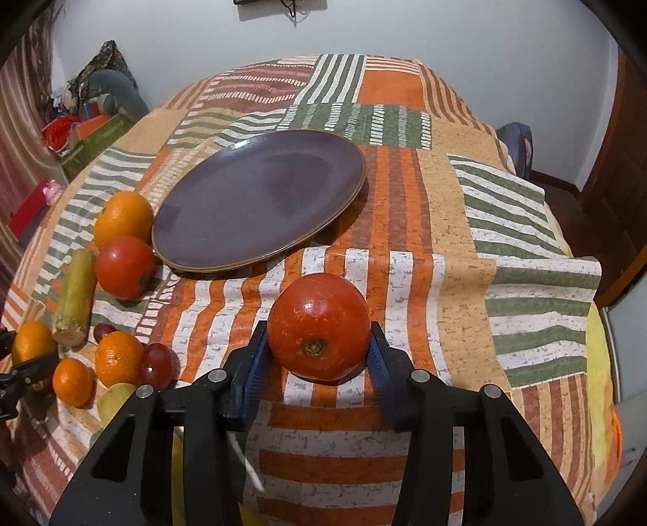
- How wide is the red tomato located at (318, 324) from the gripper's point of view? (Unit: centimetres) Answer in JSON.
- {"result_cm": 4.2}
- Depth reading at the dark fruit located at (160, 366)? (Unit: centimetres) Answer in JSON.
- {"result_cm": 10.3}
